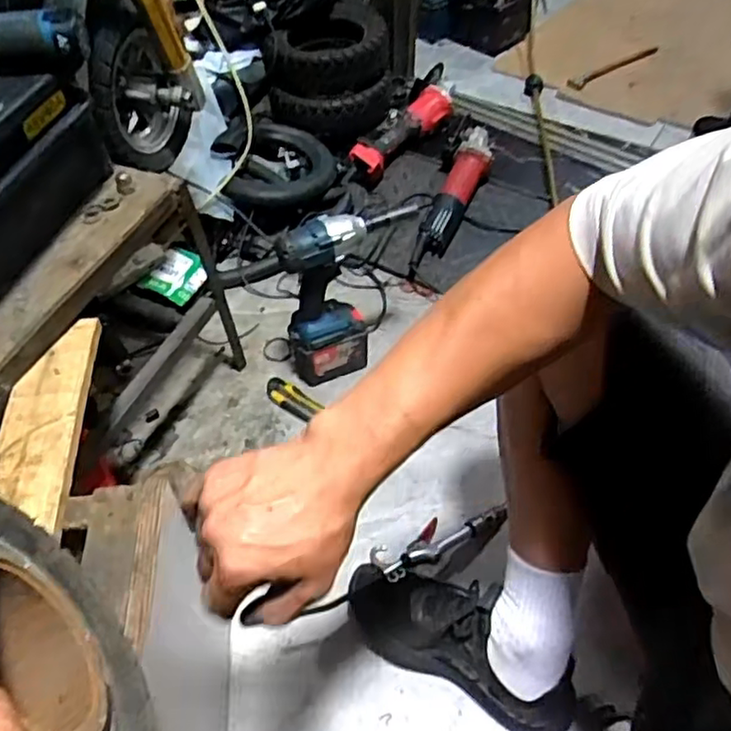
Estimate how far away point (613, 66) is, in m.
1.575
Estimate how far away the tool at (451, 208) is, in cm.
122.0
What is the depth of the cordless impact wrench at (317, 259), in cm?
99.2
